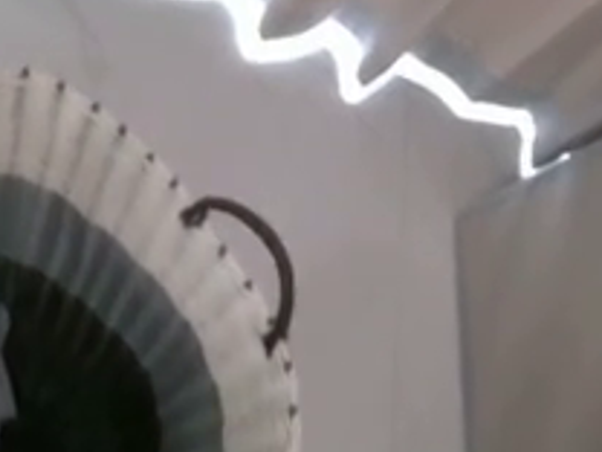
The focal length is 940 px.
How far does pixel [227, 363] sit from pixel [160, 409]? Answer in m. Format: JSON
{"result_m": 0.178}

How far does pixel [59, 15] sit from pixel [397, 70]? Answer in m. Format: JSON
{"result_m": 0.607}

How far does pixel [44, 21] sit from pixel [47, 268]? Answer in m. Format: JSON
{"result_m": 0.505}

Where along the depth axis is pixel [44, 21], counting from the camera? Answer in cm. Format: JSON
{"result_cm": 138.6}

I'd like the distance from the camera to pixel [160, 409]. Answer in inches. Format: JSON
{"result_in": 40.6}

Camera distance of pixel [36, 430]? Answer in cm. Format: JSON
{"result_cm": 105.8}

